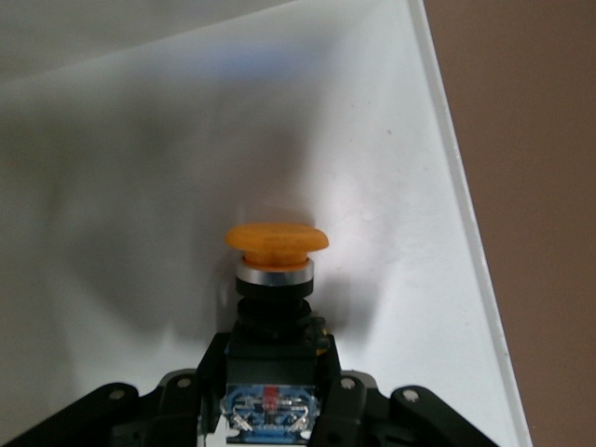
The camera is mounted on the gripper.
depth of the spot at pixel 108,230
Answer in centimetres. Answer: about 15.1 cm
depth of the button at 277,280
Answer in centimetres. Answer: about 12.4 cm
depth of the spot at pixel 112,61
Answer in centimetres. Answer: about 14.5 cm
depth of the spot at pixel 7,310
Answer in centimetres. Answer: about 15.0 cm
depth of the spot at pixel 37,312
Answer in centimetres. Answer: about 15.2 cm
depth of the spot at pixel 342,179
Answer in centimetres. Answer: about 15.5 cm
